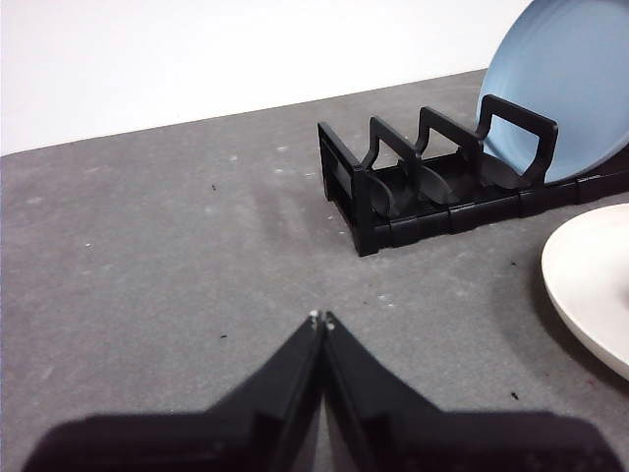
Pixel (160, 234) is 0 mm above the tabletop.
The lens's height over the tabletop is 213 mm.
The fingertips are 120 mm off the tabletop.
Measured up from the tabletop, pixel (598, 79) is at 96 mm.
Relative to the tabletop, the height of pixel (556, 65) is 99 mm.
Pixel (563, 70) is 97 mm above the tabletop.
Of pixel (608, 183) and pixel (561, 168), pixel (561, 168) is higher.
